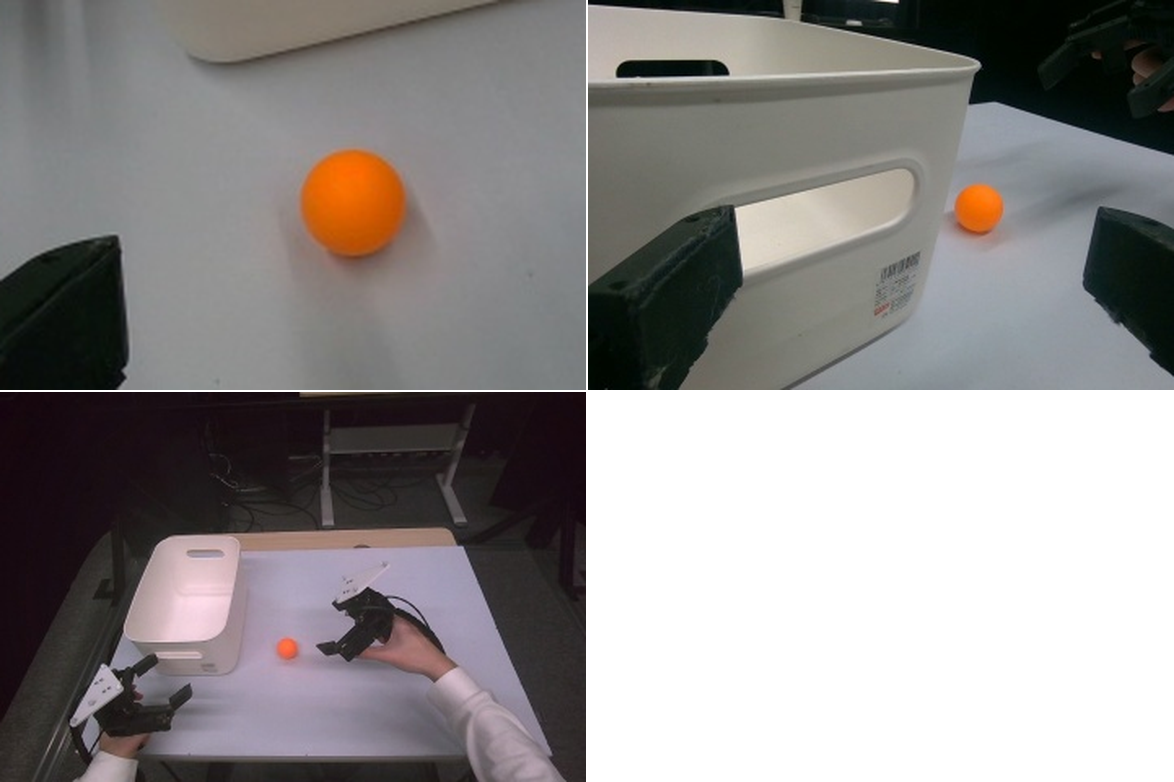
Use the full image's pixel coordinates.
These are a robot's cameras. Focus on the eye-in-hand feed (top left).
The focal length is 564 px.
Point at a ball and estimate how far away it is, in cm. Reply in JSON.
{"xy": [352, 202], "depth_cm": 19.9}
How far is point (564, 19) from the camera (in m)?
0.293
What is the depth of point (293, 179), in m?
0.246
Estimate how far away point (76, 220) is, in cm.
23.9
